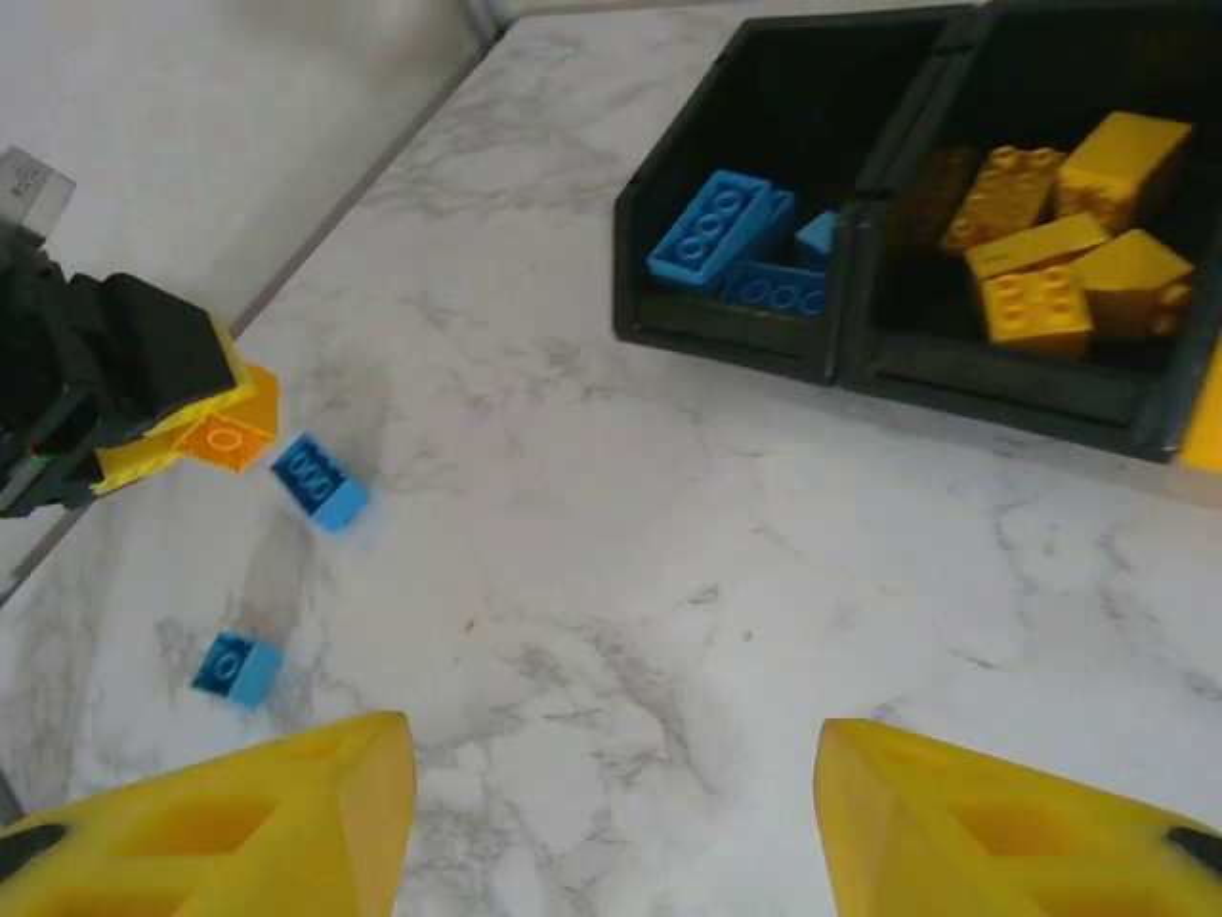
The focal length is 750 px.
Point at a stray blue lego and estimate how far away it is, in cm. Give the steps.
Location: (319, 486)
Edges: (300, 504), (339, 465)
Size in pixels = √((339 − 300)² + (504 − 465)²) = 55 px
Actual size ≈ 3.1 cm
Distance from the camera = focal length × actual size ÷ size in pixels = 750 × 3.1 ÷ 55 = 42.3 cm
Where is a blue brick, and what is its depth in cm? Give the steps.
Location: (728, 214)
Edges: (672, 286), (757, 177)
Size in pixels = √((757 − 672)² + (286 − 177)²) = 138 px
Actual size ≈ 7.0 cm
Distance from the camera = focal length × actual size ÷ size in pixels = 750 × 7.0 ÷ 138 = 38.0 cm
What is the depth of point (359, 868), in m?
0.077
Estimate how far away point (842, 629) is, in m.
0.290
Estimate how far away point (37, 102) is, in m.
0.512
